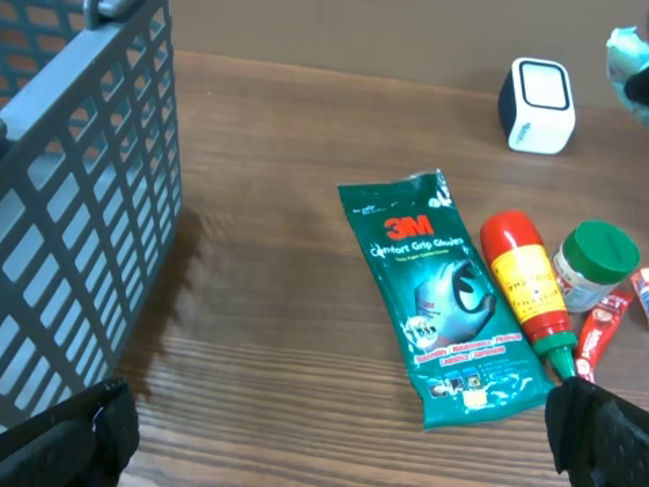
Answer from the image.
Numbering them 1 and 2 from the right in this photo, which gets number 1, the green lid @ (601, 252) or the pack? the green lid
To slide the green lid away from the centre of the photo, which side of it should you push on, left or right? left
From the viewpoint of someone looking back toward the camera, is the small red packet @ (607, 313) right of the pack? no
